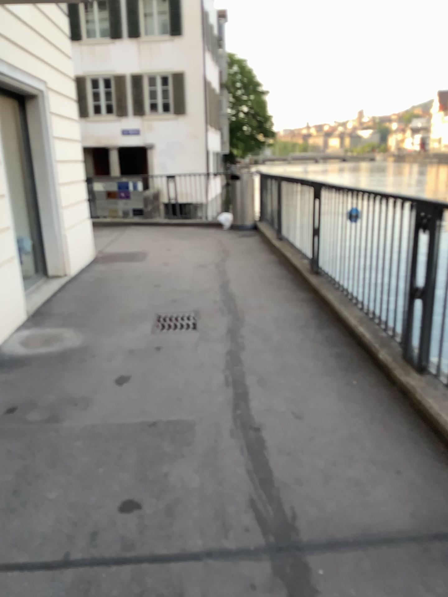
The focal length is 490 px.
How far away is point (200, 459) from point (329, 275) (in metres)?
2.94

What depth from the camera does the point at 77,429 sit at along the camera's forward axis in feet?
8.73

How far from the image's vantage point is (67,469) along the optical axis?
2.31 m

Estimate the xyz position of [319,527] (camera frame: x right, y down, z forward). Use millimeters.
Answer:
(368, 894, 1911)

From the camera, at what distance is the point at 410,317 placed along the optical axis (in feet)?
9.94

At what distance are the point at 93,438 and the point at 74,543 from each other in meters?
0.74

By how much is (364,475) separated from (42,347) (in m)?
2.66

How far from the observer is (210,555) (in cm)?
179

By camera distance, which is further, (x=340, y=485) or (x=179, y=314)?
(x=179, y=314)

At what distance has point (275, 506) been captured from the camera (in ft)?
6.68

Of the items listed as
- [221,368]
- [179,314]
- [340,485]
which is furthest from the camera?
[179,314]

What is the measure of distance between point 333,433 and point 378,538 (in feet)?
2.36

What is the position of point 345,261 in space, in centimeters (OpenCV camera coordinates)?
(106, -31, 432)

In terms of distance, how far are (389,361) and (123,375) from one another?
1739 mm

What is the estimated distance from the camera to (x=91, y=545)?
1.85 m

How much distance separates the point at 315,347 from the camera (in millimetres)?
3697

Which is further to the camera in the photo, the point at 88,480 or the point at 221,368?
the point at 221,368

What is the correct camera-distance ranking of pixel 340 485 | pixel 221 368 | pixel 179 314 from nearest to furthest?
pixel 340 485 < pixel 221 368 < pixel 179 314

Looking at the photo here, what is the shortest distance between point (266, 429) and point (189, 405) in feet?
1.70

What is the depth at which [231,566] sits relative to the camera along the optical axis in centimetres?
174

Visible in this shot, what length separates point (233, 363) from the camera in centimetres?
345

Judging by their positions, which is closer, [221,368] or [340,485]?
[340,485]

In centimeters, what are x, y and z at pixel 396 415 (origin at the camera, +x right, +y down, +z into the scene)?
(94, 65, 269)
